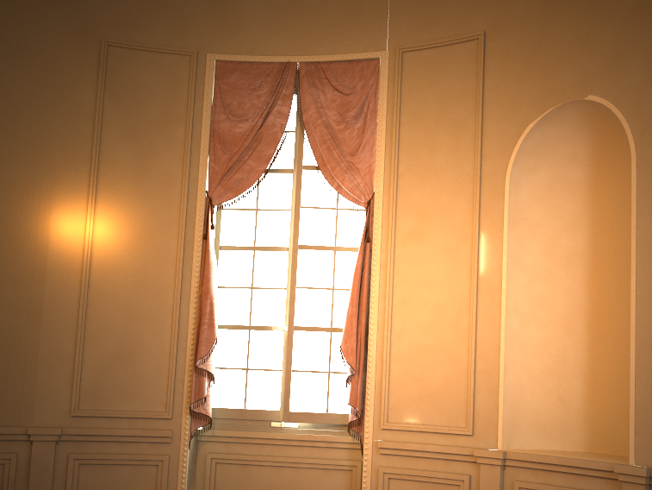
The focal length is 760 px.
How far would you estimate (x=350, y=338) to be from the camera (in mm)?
5448

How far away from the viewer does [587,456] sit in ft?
14.9

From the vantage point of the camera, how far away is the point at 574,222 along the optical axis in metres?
5.15

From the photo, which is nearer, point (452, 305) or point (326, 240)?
point (452, 305)

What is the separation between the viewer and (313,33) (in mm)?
6087

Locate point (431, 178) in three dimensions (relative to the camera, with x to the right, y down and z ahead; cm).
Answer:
(75, -48, 549)

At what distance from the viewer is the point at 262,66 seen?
6.13 meters

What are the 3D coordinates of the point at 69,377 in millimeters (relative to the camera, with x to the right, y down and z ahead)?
(-1838, 957, 5652)

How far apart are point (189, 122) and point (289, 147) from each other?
2.57 ft

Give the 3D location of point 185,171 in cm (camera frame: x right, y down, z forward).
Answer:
(-105, -55, 599)

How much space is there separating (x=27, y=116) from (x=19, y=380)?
1897 mm

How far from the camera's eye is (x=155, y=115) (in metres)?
6.07

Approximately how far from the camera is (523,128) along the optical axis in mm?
5105

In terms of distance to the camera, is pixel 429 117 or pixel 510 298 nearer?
pixel 510 298

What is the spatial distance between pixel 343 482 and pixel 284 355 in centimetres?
105

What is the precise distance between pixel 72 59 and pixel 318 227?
219 cm

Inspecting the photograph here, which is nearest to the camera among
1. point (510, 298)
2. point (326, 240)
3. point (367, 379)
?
point (510, 298)

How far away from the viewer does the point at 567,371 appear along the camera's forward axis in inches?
196

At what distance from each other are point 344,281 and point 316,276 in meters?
0.22

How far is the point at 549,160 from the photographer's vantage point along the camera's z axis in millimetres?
5213

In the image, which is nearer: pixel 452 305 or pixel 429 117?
pixel 452 305

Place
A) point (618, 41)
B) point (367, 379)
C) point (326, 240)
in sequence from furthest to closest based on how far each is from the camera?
point (326, 240), point (367, 379), point (618, 41)

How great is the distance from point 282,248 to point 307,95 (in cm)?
118
